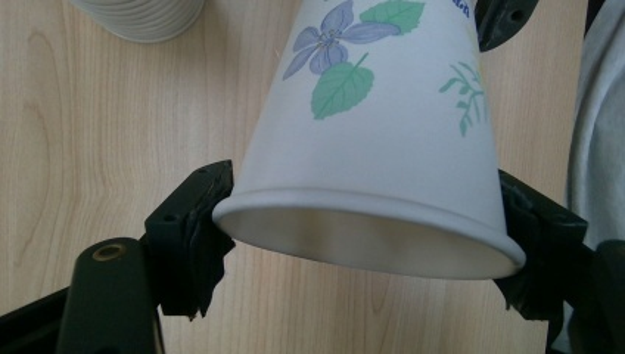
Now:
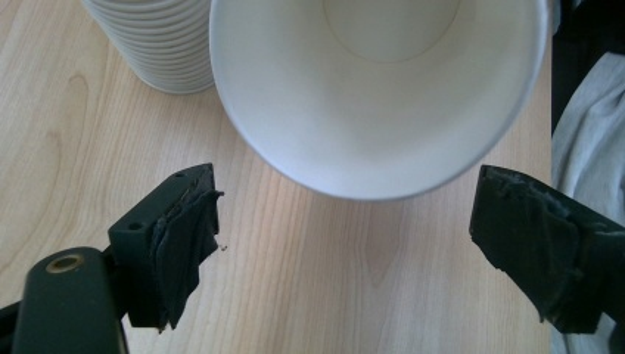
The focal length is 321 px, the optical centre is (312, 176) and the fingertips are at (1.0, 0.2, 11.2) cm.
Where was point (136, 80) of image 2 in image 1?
[102, 31]
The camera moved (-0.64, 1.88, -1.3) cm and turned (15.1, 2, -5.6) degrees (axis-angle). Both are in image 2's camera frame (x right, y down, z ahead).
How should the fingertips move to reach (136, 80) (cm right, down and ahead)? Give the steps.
In image 1: (102, 31)
Lens distortion: small
Without the rotation = (102, 31) rotated by (-15.1, -2, 5.6) degrees = (115, 103)
Parallax in y = 103 − 80 = 23 px
Pixels from centre = 103 − 176 = -73 px
Depth = (focal length × move down − pixels from centre × move ahead) / parallax = (321 × 1.88 − (-73) × (-1.3)) / 23 = (603.48 − 94.9) / 23 = 508.58 / 23 = 22.1 cm
Right of the camera = (x − centre x) × depth / focal length = (136 − 312) × 22.1 / 321 = -12.1 cm
Down from the camera = (y − centre y) × depth / focal length = (80 − 176) × 22.1 / 321 = -6.6 cm
Offset = (right, down, depth) − fingertips = (-12.1, -6.6, 22.1) − (1.0, 0.2, 11.2) = (-13.1, -6.8, 10.9) cm
If I closed now, would that point be between the fingertips? no
